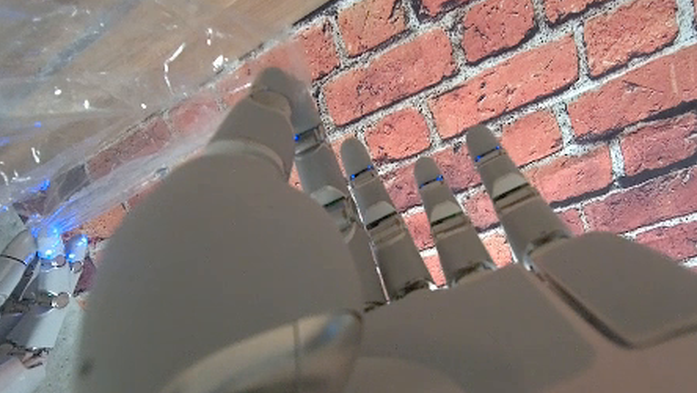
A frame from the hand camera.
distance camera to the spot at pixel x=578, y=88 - 16.4 inches
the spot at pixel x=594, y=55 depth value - 15.7 inches
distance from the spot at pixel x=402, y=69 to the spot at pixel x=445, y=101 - 2.6 inches
